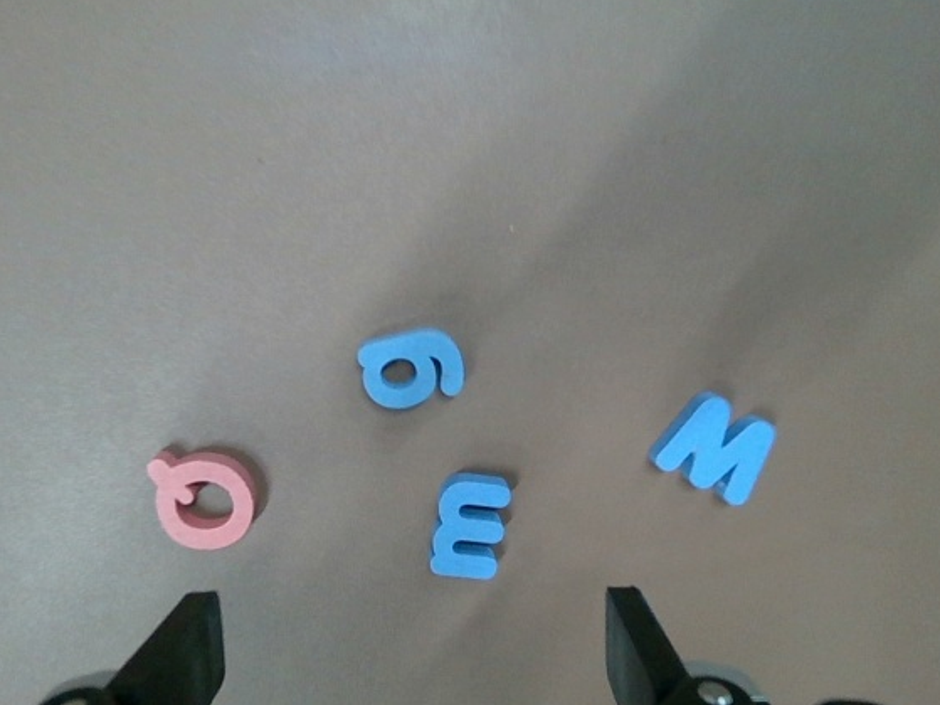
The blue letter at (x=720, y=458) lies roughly 0.124 metres from the fingertips.
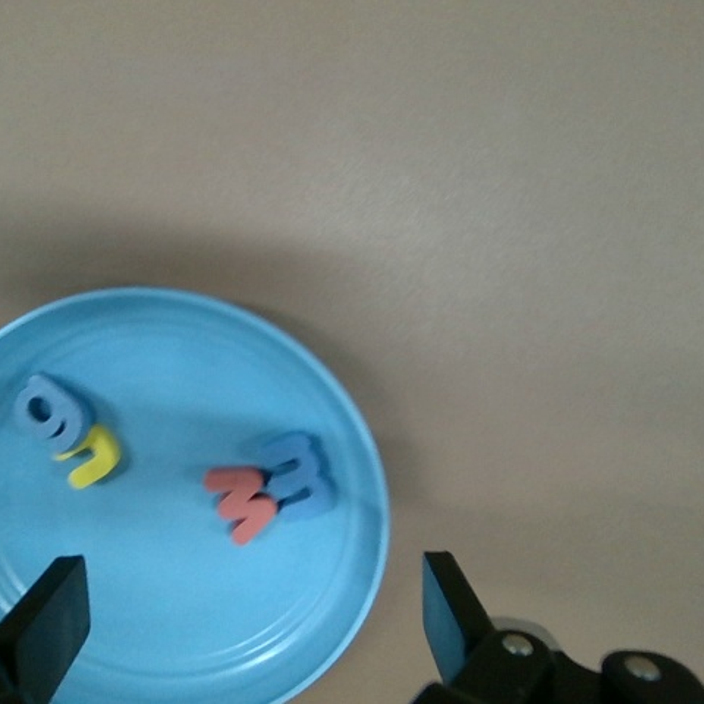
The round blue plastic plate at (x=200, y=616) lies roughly 0.116 metres from the fingertips.
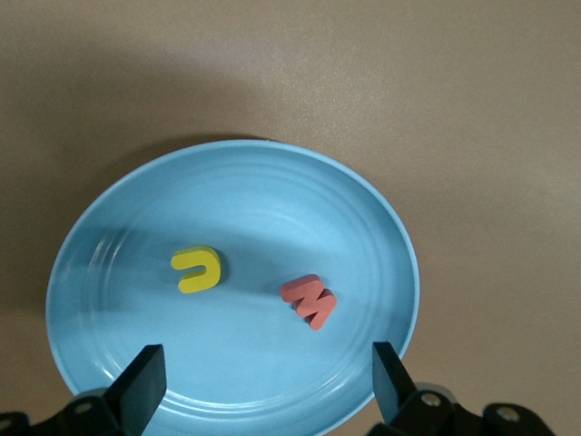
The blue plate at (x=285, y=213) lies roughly 0.070 metres from the fingertips.
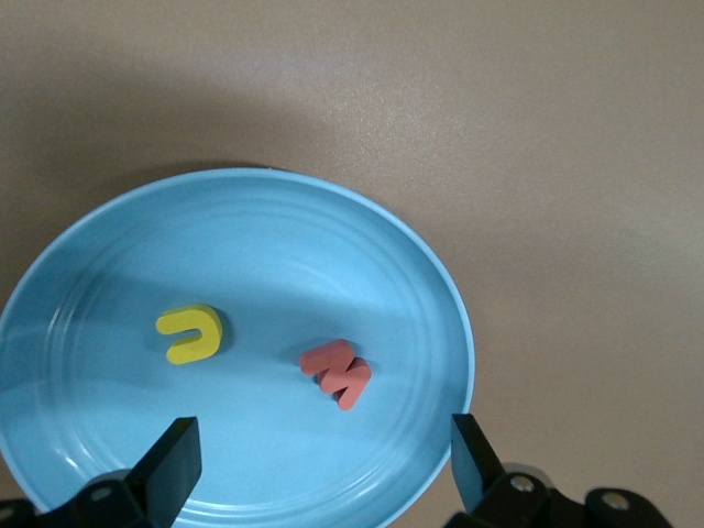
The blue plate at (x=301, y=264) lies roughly 0.066 metres from the fingertips.
